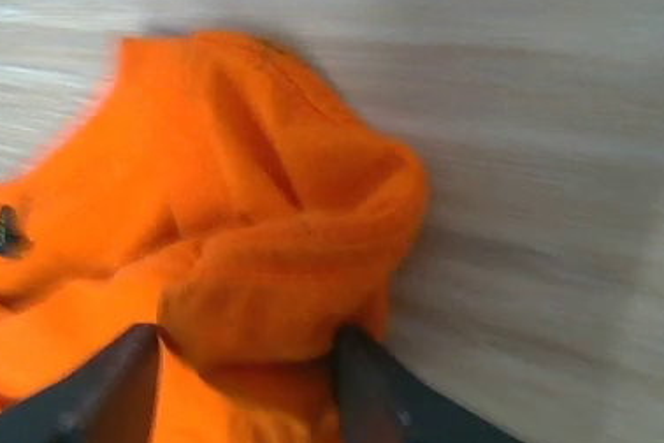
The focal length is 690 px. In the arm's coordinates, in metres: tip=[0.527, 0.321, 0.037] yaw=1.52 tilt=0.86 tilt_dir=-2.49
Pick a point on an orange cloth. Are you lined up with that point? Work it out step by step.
Orange cloth: pixel (225, 208)
Where the gripper would land if lowered vertically: (244, 339)
Offset right in the image: about -0.006 m
Offset up in the image: about 0.028 m
Image right, in the arm's axes = (cos(yaw), sin(yaw)) = (cos(1.52), sin(1.52)) = (0.051, 0.999)
Image up, in the arm's axes = (-sin(yaw), cos(yaw)) = (-0.999, 0.051)
Move = offset right * image right + offset up * image up = -0.006 * (0.051, 0.999) + 0.028 * (-0.999, 0.051) = (-0.028, -0.005) m
Target = tip + move = (0.527, 0.321) + (-0.028, -0.005) = (0.499, 0.316) m
Distance to move = sqrt((-0.028)^2 + (-0.005)^2) = 0.028 m
Lined up (within 0.02 m)? 0.028 >= 0.02, so no
